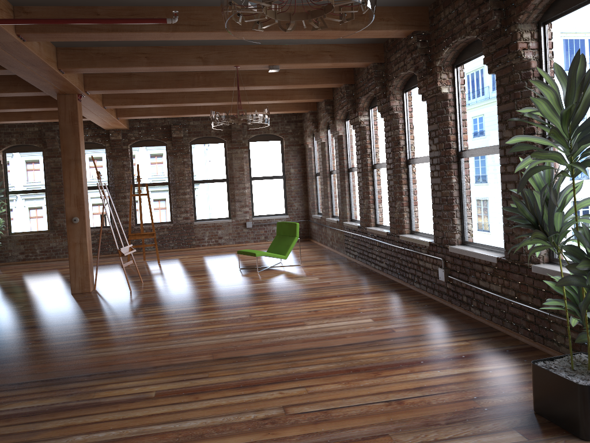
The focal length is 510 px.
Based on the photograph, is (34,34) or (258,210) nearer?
(34,34)

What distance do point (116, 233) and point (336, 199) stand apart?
5.61 m

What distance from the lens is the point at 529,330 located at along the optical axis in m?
4.37

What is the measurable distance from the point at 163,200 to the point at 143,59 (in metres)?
6.76

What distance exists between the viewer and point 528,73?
426 cm

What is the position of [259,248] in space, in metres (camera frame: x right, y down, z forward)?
(-0.85, 1.22, 12.22)

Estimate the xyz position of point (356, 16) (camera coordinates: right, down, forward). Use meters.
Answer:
(0.35, -1.02, 2.89)

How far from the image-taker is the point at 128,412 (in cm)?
348

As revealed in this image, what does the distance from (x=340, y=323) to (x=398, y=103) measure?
3.32m

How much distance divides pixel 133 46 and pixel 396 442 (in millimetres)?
5666

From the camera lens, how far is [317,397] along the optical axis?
353 centimetres

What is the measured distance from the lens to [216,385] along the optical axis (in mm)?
3873

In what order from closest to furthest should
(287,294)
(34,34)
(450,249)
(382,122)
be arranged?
1. (34,34)
2. (450,249)
3. (287,294)
4. (382,122)

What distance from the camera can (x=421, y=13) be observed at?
5737 mm

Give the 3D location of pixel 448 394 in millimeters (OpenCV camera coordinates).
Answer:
(1040, 1329, 3458)

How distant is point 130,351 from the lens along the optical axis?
4829 millimetres

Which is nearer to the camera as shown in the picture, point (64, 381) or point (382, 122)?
point (64, 381)

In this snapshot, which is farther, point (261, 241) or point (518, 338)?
point (261, 241)

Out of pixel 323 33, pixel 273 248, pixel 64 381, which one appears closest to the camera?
pixel 323 33

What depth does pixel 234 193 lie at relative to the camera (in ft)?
43.1

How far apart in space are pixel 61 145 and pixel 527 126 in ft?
21.6

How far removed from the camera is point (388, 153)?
292 inches

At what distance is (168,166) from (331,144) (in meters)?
4.36
